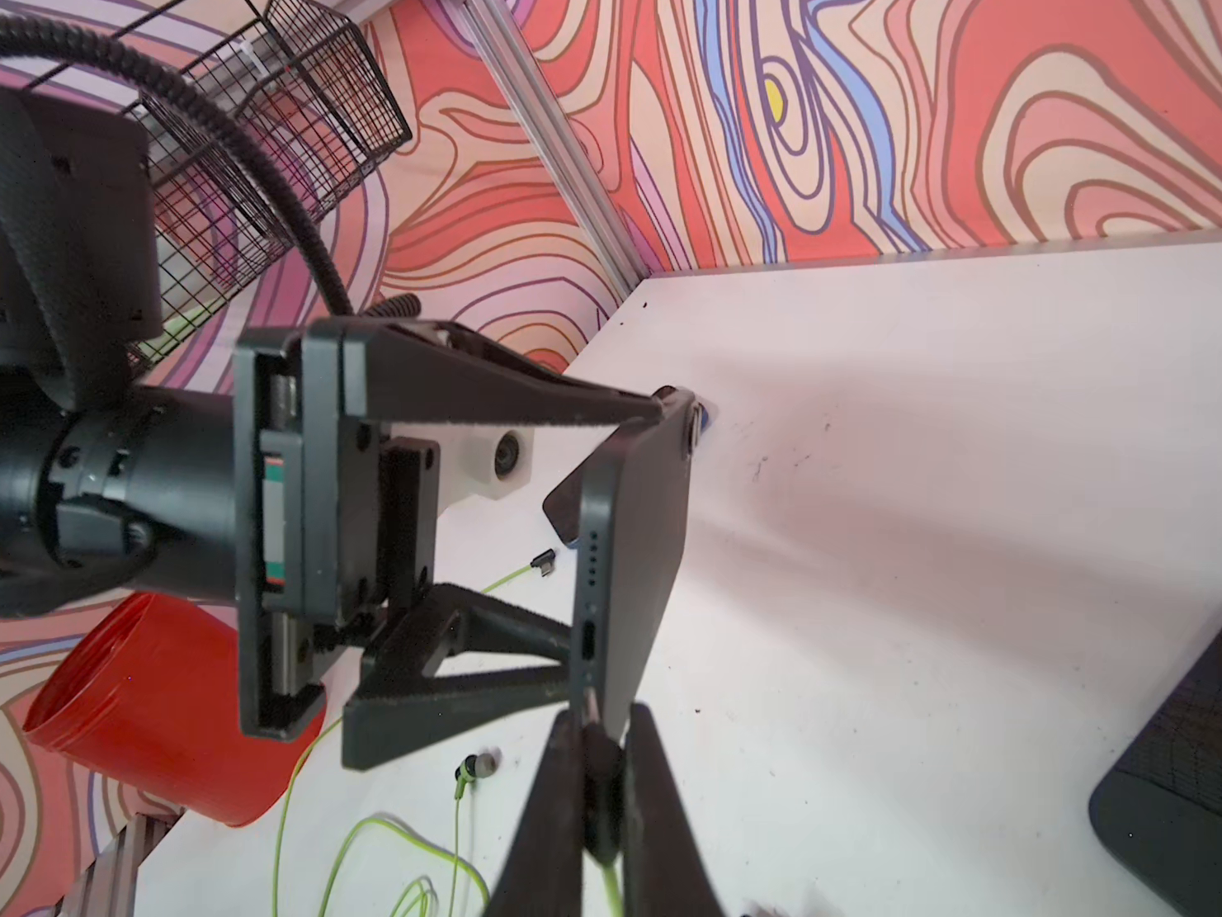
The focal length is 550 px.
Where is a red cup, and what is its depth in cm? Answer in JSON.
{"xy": [138, 705], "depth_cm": 36.3}
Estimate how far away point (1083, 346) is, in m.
0.310
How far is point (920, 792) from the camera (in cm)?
21.8
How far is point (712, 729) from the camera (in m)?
0.277
